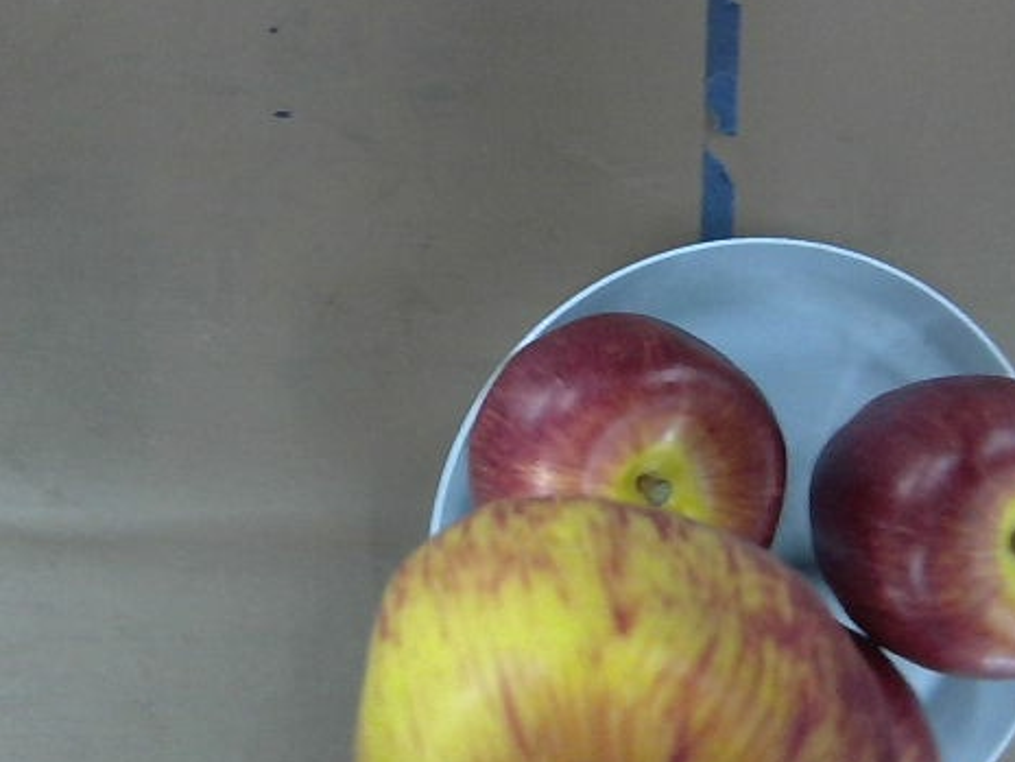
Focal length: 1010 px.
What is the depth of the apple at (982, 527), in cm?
24.7
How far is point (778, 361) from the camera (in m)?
0.302
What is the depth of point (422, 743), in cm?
11.2
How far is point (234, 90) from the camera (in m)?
0.293
